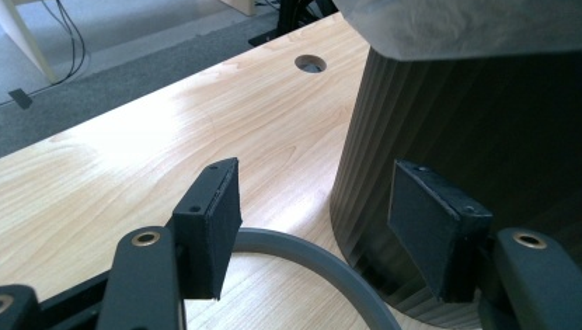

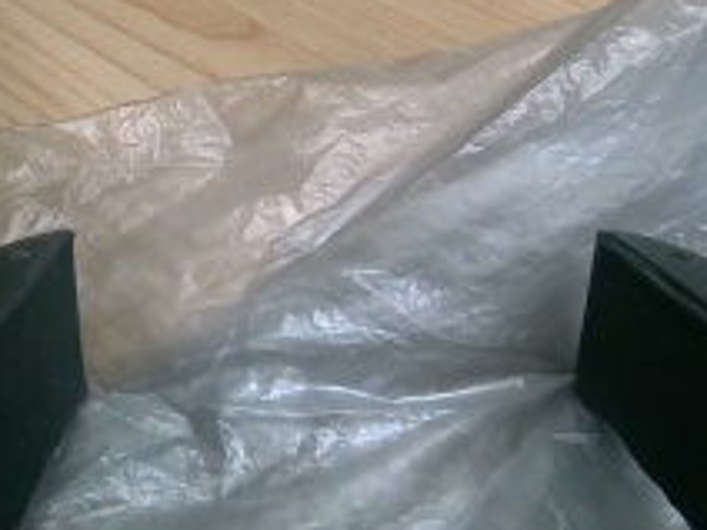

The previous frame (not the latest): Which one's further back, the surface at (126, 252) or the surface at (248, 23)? the surface at (248, 23)
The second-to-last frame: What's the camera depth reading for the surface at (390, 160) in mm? about 178 millimetres
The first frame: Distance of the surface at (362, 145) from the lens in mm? about 202 millimetres
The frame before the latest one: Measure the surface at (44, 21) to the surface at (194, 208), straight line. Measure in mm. about 2223 millimetres
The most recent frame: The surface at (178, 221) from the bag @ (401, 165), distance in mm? about 37 millimetres
